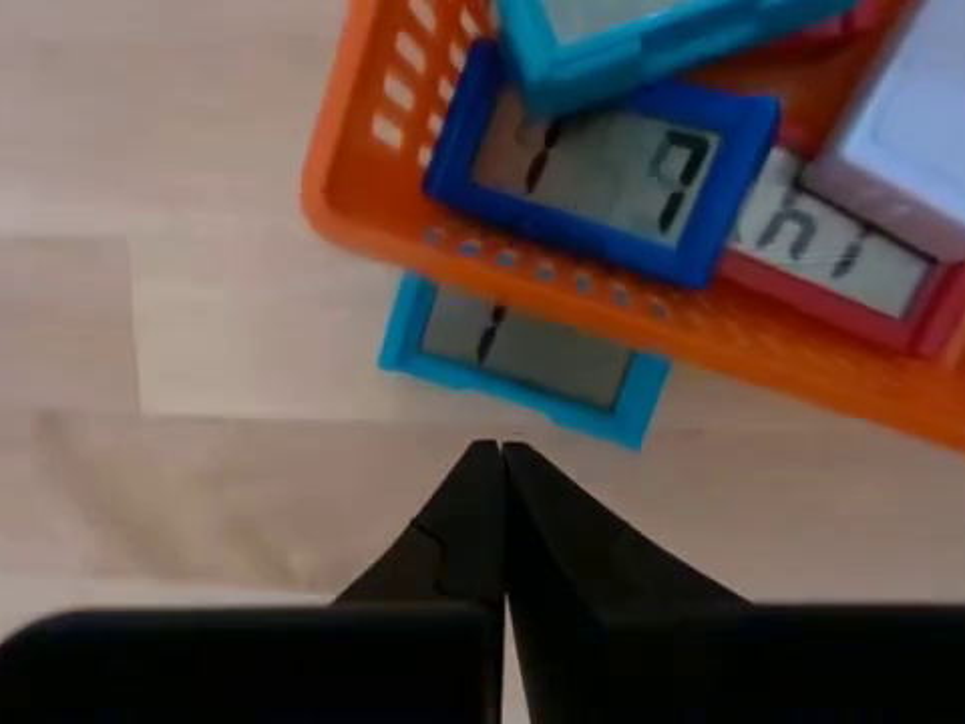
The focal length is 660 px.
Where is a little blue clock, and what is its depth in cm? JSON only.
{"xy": [616, 182], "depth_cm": 13.0}
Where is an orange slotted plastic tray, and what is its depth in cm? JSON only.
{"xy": [397, 57], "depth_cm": 10.8}
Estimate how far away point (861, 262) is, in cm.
13.5
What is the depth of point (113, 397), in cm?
17.0
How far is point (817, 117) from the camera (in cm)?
13.8
